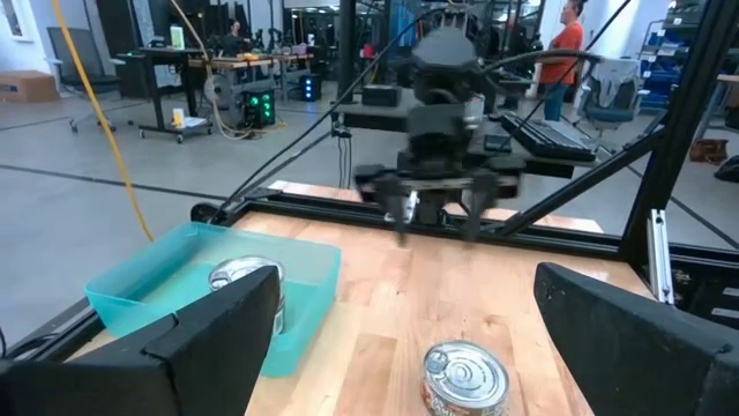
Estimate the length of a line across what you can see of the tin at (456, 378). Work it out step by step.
Real size ≈ 8.4 cm
Opposite edges: (424, 378), (507, 378)
Size in the image = 507 - 424 = 83 px
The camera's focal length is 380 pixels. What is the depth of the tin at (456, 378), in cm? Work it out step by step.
Depth = focal length * real size / size in the image = 380 * 8.4 / 83 = 38.5 cm
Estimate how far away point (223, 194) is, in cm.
292.9
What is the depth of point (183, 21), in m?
4.080
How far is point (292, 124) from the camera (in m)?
5.099
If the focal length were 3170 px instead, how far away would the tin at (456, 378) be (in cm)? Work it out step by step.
Depth = focal length * real size / size in the image = 3170 * 8.4 / 83 = 320.8 cm
